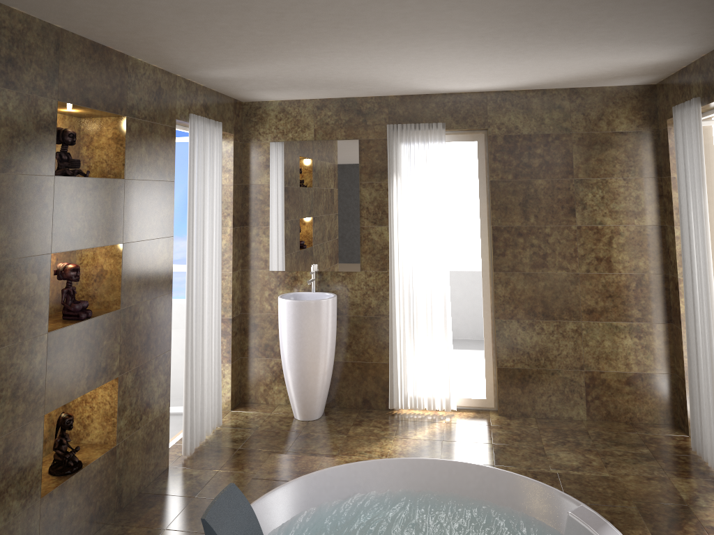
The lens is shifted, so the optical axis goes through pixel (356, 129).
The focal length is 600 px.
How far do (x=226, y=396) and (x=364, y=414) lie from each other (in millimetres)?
1096

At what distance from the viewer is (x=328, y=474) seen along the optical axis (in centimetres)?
324

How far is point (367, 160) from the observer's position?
497 cm

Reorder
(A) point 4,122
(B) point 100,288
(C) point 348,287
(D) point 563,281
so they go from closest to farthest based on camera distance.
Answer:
(A) point 4,122 → (B) point 100,288 → (D) point 563,281 → (C) point 348,287

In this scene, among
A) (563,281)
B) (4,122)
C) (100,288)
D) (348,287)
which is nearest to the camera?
(4,122)

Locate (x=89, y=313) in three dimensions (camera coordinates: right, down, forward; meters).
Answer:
(-1.36, 0.94, 3.06)

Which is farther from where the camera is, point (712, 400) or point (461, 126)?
point (461, 126)

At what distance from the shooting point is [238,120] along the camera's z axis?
510cm

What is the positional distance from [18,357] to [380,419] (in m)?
2.82

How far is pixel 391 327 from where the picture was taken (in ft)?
15.6

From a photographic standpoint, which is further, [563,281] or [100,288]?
[563,281]

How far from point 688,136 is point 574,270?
134cm

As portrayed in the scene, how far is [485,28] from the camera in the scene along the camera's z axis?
3.01 metres

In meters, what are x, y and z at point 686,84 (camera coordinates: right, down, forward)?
(2.17, -0.29, 3.98)

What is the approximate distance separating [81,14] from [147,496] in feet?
8.81

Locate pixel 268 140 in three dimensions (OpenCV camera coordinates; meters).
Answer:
(-0.75, 0.10, 5.15)

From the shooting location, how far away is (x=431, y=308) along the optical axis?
15.5 feet

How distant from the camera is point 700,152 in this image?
368 centimetres

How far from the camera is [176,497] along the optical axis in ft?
11.1

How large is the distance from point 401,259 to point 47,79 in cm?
296

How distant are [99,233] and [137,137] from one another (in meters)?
0.63

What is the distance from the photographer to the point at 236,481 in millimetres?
3567

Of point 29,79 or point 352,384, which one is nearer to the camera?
point 29,79
